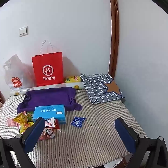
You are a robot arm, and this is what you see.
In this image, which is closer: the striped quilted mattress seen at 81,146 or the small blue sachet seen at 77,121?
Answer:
The striped quilted mattress is nearer.
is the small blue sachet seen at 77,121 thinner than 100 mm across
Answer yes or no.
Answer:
yes
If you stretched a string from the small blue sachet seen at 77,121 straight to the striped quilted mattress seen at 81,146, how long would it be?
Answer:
approx 0.122 m
